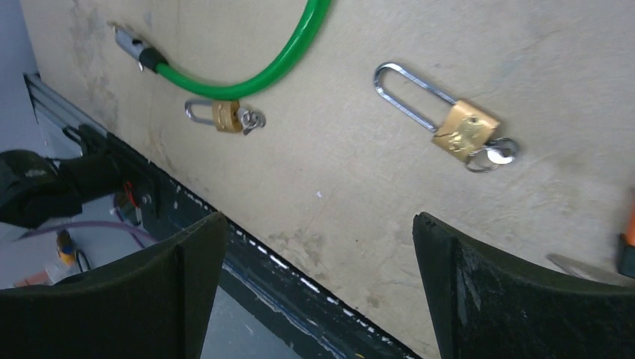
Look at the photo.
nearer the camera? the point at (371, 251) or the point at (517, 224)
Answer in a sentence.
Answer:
The nearer one is the point at (517, 224).
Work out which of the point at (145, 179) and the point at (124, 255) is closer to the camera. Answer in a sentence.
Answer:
Pretty sure it's the point at (145, 179).
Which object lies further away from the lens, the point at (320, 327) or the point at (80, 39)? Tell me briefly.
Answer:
Looks like the point at (80, 39).
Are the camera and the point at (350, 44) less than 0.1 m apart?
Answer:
No.
